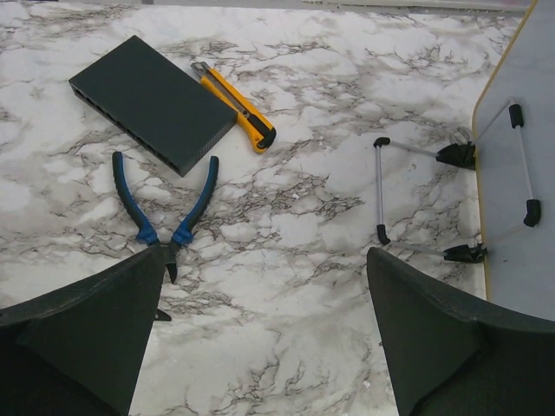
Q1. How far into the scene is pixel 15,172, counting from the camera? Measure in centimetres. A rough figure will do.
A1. Depth: 34 centimetres.

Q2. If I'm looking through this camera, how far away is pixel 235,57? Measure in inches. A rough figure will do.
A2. 18 inches or so.

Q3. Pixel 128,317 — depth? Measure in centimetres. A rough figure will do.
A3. Approximately 11 centimetres.

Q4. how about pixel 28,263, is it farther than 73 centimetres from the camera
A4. No.

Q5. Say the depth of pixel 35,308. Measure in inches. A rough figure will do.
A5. Around 3 inches.

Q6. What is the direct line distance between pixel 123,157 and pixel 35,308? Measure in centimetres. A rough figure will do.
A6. 33 centimetres or so.

